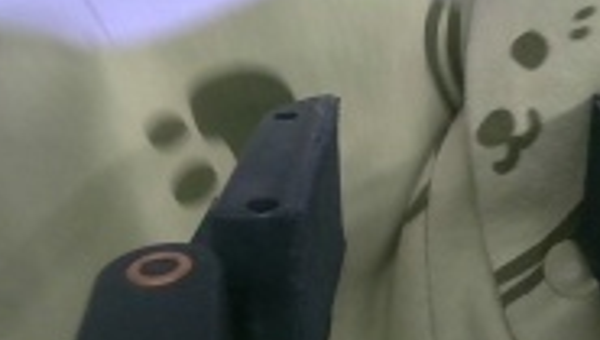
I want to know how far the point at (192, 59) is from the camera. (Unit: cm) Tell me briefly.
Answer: The z-distance from the camera to the point at (192, 59) is 12.2 centimetres.
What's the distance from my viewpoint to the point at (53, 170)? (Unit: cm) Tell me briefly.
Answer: The point at (53, 170) appears at a camera distance of 11.5 centimetres.
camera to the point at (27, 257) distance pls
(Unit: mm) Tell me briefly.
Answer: The depth of the point at (27, 257) is 112 millimetres.
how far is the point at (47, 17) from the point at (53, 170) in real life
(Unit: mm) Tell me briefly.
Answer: The point at (53, 170) and the point at (47, 17) sit about 34 millimetres from each other.
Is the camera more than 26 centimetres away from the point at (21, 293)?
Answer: no
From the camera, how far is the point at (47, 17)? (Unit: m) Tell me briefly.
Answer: The camera sees the point at (47, 17) at a depth of 0.134 metres.
